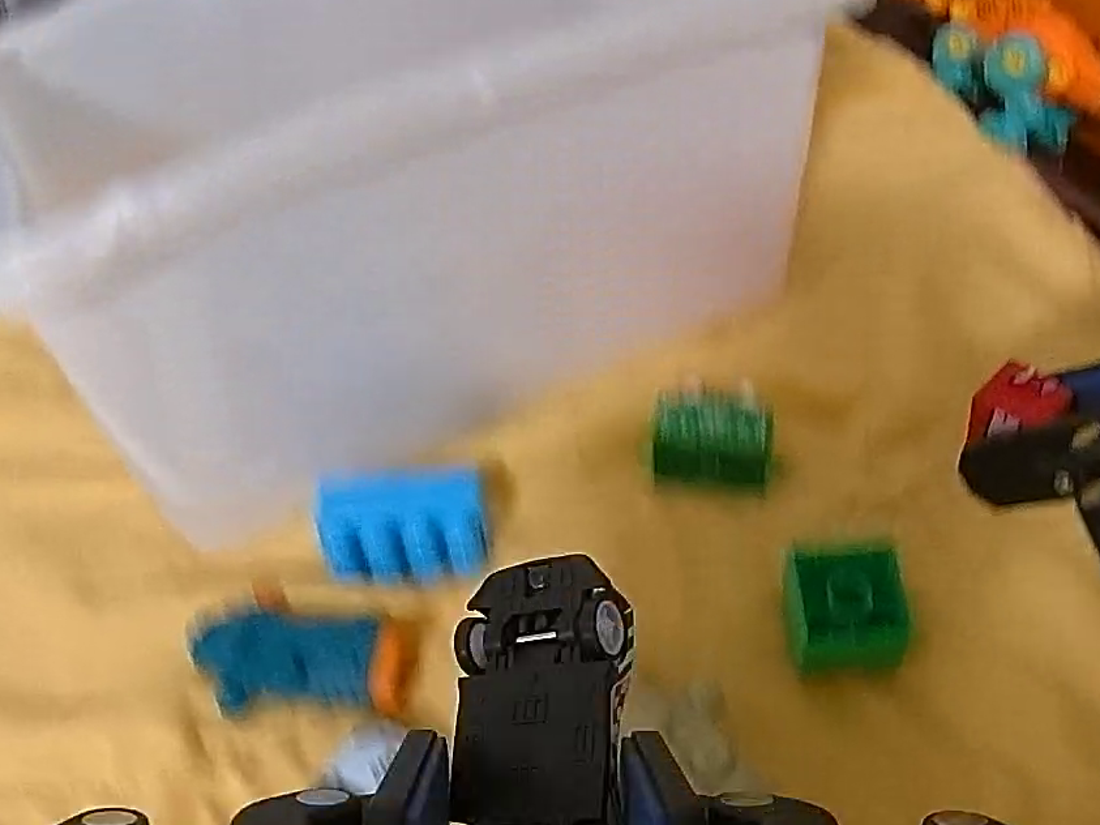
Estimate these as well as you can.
**Question:** Going sideways from the left border of the picture to the blue brick located at <419, 522>, would the path cross the dinosaur toy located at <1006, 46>'s horizontal position?
**Answer:** no

**Question:** If the aim is to nudge the blue brick located at <419, 522> so it ends up further from the dinosaur toy, should the gripper contact the blue brick located at <419, 522> on its right or left side from the camera's perspective?
**Answer:** right

**Question:** If the image were displayed upside down on a monitor, which of the green block located at <847, 606> or the dinosaur toy would a viewer see further up the screen?
**Answer:** the green block

**Question:** Is the green block located at <847, 606> less likely than the white bin located at <339, 182> to fit entirely within the robot hand?
**Answer:** no

**Question:** After exchanging the two side halves of this picture, would the left half contain the part of the white bin located at <339, 182>?
**Answer:** no

**Question:** Under the rule 'ignore the dinosaur toy unless it is the nearer of it and the green block located at <847, 606> to the lens', is the dinosaur toy ignored?
**Answer:** yes

